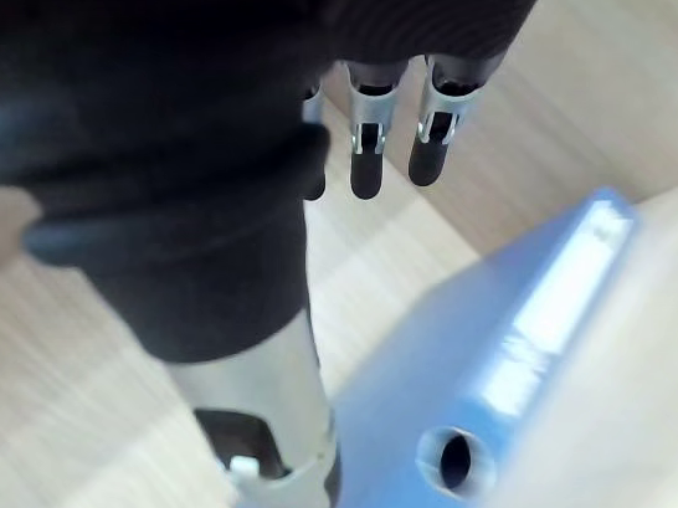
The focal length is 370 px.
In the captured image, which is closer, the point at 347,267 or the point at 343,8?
the point at 343,8

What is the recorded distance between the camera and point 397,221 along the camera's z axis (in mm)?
509

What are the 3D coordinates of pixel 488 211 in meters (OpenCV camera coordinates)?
(0.175, -0.049, 0.454)

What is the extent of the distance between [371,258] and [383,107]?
1.152 feet

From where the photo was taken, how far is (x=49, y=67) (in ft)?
0.13

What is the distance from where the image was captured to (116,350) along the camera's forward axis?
0.40 meters

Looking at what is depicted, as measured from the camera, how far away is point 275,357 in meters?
0.06

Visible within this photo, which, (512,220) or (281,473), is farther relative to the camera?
(512,220)

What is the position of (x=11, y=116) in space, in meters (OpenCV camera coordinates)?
(-0.036, -0.015, 0.041)

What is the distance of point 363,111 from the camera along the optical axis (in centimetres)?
14.5

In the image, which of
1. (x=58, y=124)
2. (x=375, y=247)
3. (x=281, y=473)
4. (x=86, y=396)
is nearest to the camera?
(x=58, y=124)

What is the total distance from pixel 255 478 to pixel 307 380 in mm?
19

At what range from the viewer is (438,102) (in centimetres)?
13.1

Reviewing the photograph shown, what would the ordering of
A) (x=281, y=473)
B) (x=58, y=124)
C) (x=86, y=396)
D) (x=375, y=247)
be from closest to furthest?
1. (x=58, y=124)
2. (x=281, y=473)
3. (x=86, y=396)
4. (x=375, y=247)

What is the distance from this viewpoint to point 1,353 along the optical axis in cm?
37.7

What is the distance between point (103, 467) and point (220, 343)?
430 mm

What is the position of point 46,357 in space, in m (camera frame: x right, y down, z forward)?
(-0.314, 0.110, 0.384)

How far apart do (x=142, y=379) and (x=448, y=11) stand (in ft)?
1.44

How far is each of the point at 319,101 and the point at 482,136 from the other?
30.1 cm

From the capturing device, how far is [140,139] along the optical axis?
44mm

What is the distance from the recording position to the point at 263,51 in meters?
0.05

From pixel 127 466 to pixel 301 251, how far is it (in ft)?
1.41

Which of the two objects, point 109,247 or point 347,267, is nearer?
point 109,247
